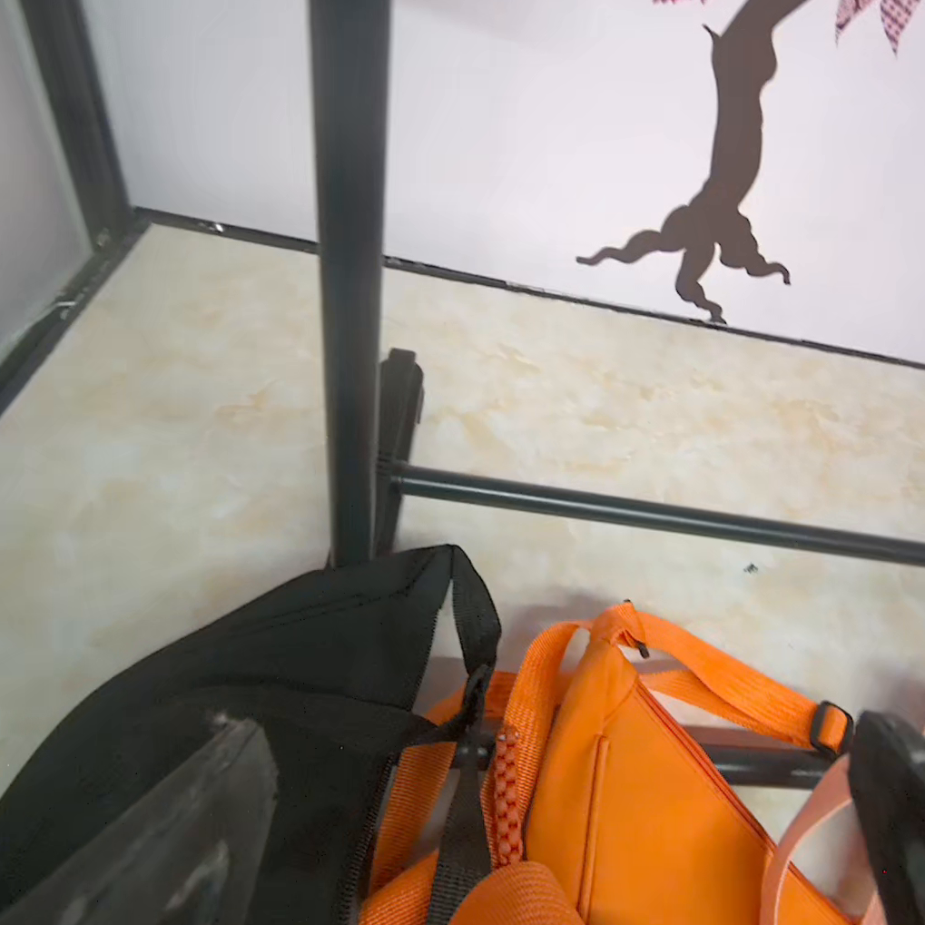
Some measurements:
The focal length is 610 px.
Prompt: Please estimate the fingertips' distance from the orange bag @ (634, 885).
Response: Estimated at 23.6 centimetres.

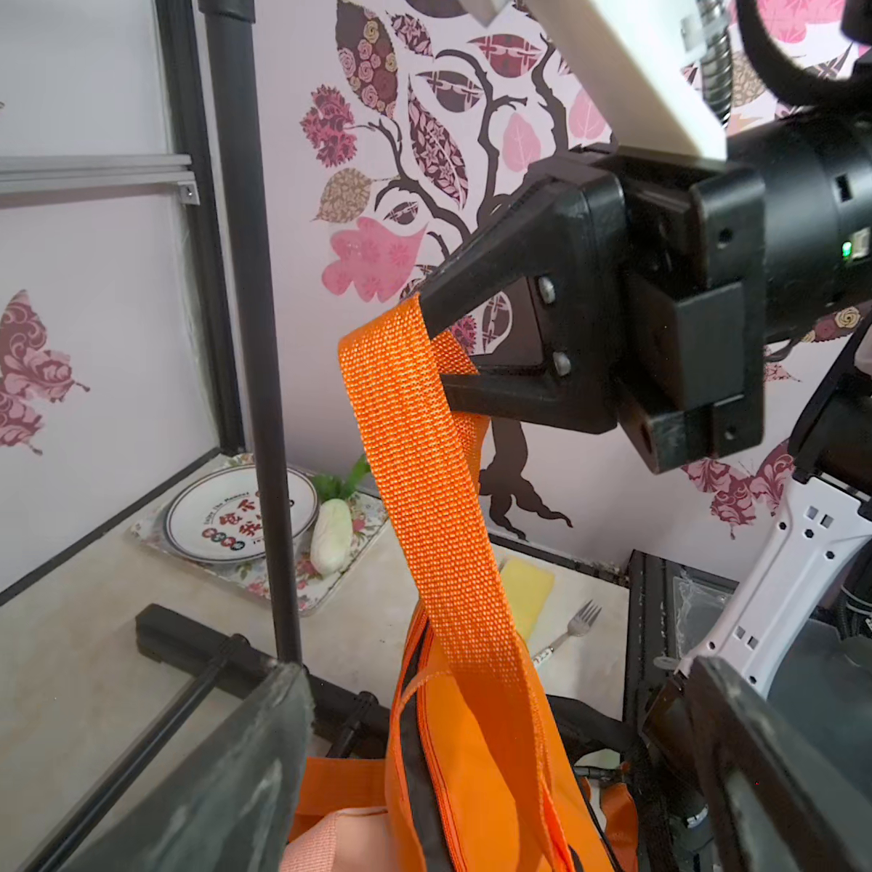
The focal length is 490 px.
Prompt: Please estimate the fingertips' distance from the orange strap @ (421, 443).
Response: Estimated at 6.9 centimetres.

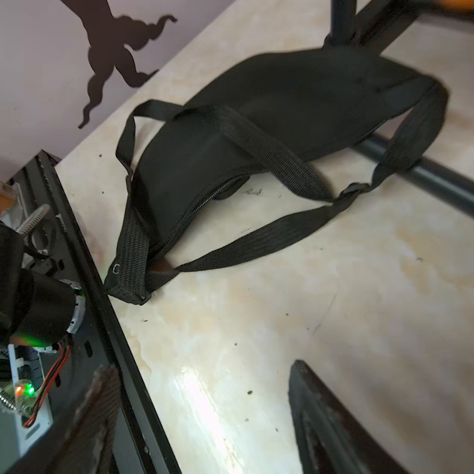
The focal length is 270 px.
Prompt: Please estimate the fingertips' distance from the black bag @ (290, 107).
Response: Estimated at 23.0 centimetres.

